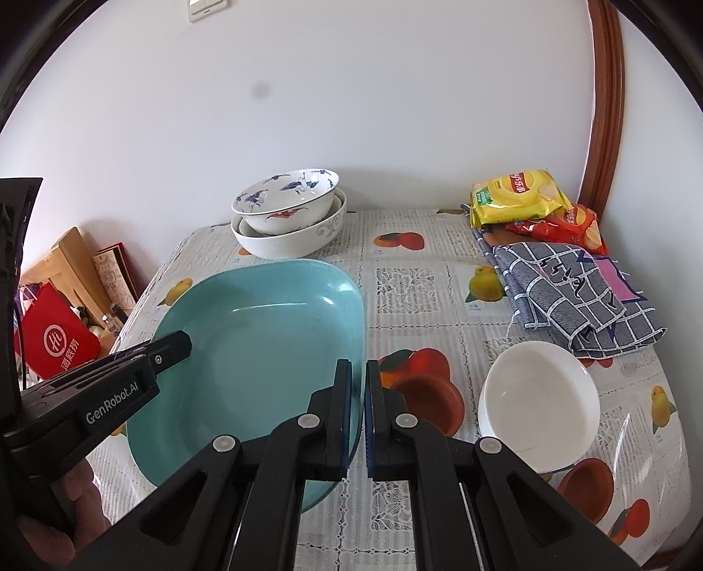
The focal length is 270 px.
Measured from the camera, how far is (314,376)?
0.468 feet

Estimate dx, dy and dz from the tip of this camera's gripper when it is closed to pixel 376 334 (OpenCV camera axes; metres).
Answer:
(0.021, 0.003, 0.182)

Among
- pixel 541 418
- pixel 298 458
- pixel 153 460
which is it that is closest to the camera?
pixel 298 458

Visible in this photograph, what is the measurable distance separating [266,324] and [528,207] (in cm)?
42.4

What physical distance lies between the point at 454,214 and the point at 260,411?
495mm

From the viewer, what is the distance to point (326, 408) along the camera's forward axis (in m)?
0.085

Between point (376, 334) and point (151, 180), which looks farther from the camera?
point (151, 180)

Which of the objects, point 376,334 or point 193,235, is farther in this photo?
point 193,235

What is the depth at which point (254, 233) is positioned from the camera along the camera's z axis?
40.7 cm

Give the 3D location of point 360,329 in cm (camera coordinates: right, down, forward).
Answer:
(0.2, 1.4, 13.3)

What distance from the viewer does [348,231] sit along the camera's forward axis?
1.552 feet

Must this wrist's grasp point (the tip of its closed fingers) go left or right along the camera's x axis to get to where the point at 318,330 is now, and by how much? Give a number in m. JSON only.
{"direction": "left", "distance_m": 0.023}

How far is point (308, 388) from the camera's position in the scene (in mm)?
140

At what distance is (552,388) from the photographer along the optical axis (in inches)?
8.29

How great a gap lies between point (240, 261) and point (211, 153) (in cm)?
26.2

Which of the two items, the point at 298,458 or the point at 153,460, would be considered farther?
the point at 153,460

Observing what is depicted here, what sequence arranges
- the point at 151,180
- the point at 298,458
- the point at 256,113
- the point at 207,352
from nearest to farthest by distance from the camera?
the point at 298,458
the point at 207,352
the point at 256,113
the point at 151,180

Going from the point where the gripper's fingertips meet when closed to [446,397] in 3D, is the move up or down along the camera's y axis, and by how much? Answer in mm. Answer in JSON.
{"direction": "down", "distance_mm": 52}

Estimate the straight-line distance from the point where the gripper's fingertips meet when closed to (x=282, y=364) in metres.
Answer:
0.049

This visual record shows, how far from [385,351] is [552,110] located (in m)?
0.593

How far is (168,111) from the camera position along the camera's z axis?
1.204ft

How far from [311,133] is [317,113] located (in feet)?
0.138

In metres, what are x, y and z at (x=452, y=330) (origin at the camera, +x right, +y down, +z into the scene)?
(0.113, 0.035, 0.304)

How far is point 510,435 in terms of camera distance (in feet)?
0.675

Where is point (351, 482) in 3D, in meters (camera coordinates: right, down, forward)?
(-0.005, 0.159, 0.199)

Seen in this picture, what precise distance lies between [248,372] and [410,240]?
0.357 meters

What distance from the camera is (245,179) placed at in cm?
49.3
